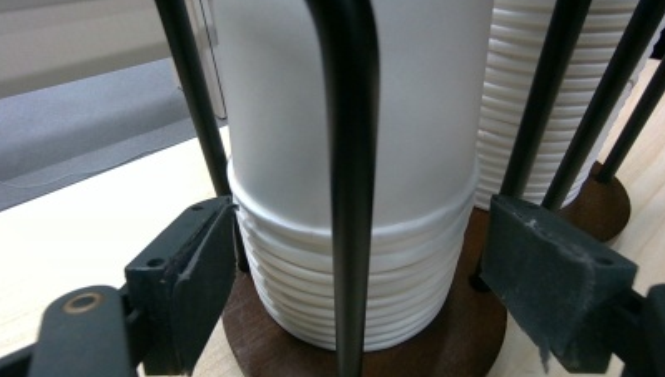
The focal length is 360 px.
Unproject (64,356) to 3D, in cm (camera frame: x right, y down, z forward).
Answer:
(-3.6, 2.2, 4.8)

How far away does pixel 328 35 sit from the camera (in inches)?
1.26

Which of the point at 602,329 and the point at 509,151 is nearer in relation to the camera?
the point at 602,329

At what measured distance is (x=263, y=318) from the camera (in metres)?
0.12

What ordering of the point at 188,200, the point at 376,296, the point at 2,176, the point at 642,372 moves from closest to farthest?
the point at 642,372 → the point at 376,296 → the point at 188,200 → the point at 2,176

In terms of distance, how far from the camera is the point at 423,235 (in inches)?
2.88

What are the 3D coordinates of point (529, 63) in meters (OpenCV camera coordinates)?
(0.065, -0.041, 0.119)

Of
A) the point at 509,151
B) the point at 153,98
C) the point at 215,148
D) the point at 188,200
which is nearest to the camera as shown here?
the point at 215,148

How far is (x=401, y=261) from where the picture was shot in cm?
7.5

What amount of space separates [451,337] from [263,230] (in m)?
0.08

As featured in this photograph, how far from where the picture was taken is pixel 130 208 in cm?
18.3

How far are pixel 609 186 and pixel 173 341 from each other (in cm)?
19.9

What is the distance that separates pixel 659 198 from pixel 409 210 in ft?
0.62

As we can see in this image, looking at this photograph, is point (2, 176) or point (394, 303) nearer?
point (394, 303)

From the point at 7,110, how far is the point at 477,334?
230.5 centimetres

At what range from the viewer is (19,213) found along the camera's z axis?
0.596 feet

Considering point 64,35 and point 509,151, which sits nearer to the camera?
point 509,151

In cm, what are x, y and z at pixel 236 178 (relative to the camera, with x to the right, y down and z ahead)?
(-2.2, -0.2, 8.2)

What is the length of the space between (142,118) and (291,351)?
1.84 m

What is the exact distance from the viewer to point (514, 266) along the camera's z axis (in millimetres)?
81

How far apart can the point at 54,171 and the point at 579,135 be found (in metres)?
1.69

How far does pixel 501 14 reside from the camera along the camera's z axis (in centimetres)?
11.7

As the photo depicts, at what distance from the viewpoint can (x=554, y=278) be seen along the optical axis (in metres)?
0.07
